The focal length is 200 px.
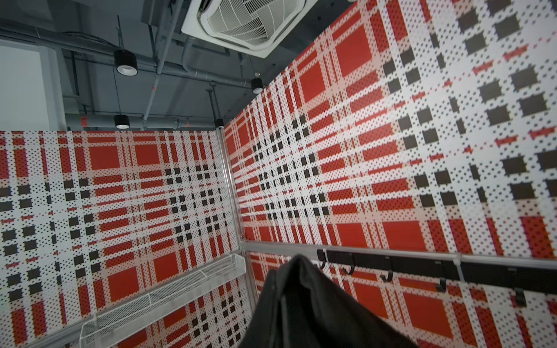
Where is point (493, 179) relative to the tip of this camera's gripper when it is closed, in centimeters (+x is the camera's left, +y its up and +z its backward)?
(-31.0, 3.8, -19.0)

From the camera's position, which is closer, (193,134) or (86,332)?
(86,332)

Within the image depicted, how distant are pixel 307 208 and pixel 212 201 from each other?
1.466 feet

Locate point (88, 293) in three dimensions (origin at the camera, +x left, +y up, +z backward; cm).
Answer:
(54.3, -32.5, -54.4)

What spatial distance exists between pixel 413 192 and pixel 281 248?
418 mm

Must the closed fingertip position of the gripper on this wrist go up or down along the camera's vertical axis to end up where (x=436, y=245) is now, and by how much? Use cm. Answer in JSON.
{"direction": "down", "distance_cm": 7.6}

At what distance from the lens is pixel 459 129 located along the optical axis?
304 millimetres

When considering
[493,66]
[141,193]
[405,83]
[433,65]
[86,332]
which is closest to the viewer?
[493,66]

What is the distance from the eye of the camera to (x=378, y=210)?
0.414 meters

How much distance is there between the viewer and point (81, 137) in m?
0.600

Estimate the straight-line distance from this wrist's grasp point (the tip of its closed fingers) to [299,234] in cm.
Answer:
52.7

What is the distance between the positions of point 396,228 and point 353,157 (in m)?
0.160

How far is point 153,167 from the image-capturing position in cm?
70.4

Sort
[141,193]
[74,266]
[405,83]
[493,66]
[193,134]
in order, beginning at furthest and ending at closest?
[193,134], [141,193], [74,266], [405,83], [493,66]

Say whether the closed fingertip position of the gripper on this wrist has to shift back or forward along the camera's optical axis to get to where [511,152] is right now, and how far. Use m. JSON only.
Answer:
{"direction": "forward", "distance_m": 0.173}

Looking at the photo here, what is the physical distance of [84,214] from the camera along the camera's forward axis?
1.878 feet

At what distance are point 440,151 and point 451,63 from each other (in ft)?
0.415

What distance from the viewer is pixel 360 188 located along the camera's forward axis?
1.432 ft

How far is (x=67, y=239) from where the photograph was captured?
540 millimetres

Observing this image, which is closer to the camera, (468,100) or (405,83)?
(468,100)

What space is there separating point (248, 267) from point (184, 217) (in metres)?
0.332

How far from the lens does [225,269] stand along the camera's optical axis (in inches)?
29.23

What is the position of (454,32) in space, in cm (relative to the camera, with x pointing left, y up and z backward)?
(-26.1, 19.5, -29.4)

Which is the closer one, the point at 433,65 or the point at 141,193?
the point at 433,65

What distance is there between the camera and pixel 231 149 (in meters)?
0.858

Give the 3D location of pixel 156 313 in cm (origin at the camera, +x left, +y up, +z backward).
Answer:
(35.7, -38.1, -55.1)

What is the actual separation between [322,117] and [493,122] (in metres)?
0.294
